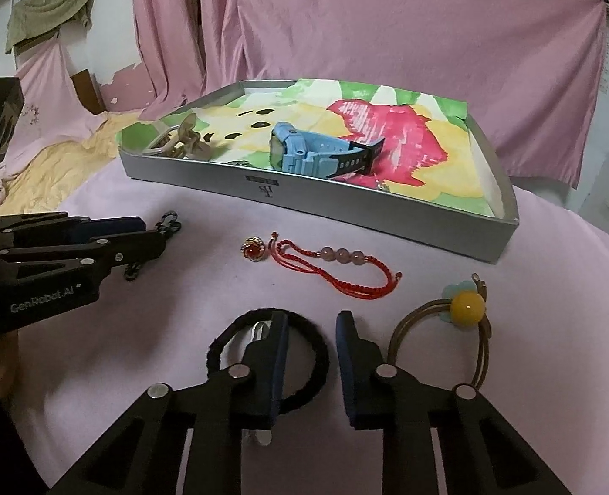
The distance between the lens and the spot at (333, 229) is 17.1 cm.
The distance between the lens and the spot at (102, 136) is 131.8 cm.
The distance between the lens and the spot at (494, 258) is 14.4 cm.
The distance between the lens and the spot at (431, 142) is 25.9 cm.
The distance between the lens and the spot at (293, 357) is 11.7 cm.
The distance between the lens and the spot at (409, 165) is 22.5 cm.
